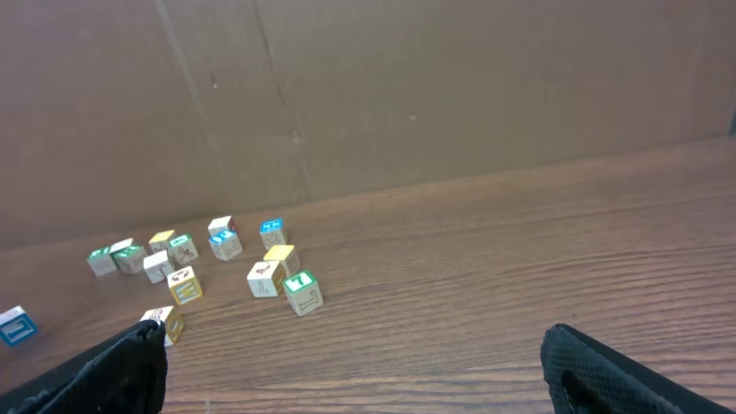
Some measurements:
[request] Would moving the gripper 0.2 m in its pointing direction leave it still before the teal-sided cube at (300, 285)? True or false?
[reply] True.
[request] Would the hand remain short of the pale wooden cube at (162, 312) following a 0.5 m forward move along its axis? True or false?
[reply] False.
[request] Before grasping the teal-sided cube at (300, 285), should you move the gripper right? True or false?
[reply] False.
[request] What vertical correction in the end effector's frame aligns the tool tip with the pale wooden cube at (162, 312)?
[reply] Down 0.194 m.
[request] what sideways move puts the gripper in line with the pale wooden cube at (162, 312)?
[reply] Left 0.215 m.
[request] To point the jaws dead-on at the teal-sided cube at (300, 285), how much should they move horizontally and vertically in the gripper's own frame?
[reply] Left 0.067 m; down 0.163 m.
